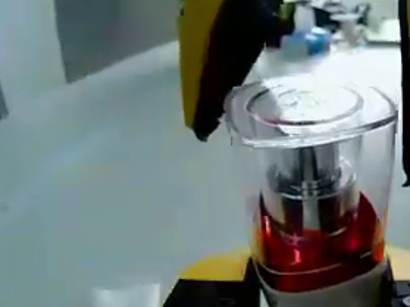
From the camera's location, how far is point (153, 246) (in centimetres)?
27.5

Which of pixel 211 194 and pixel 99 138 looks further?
pixel 99 138

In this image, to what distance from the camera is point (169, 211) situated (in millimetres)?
318

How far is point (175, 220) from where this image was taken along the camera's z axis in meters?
0.301

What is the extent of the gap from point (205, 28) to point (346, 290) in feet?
0.265

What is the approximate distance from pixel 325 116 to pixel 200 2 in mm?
51

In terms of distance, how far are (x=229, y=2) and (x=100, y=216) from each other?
301mm

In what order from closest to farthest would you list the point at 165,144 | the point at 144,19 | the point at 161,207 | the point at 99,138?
the point at 161,207 < the point at 165,144 < the point at 99,138 < the point at 144,19

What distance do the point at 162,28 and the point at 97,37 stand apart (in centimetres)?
70.1

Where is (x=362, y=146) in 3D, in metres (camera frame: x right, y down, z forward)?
(0.033, -0.001, 0.060)

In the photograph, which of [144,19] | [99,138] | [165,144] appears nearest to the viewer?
[165,144]

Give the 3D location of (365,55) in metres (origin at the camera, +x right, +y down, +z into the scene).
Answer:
(0.428, -0.269, 0.735)

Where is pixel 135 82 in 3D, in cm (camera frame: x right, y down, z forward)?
(-20.0, -18.6, 84.4)

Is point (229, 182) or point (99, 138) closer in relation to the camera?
point (229, 182)

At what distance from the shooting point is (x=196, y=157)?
15.95 inches

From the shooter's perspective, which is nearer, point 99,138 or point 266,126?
point 266,126

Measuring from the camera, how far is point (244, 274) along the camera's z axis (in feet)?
0.298

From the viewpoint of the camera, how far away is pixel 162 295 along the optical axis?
0.223m

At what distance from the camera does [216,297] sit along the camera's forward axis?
8.1 centimetres

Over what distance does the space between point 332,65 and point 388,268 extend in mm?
700

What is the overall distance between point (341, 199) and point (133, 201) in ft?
1.000

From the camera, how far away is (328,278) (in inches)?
2.73

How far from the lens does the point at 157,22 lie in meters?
2.574
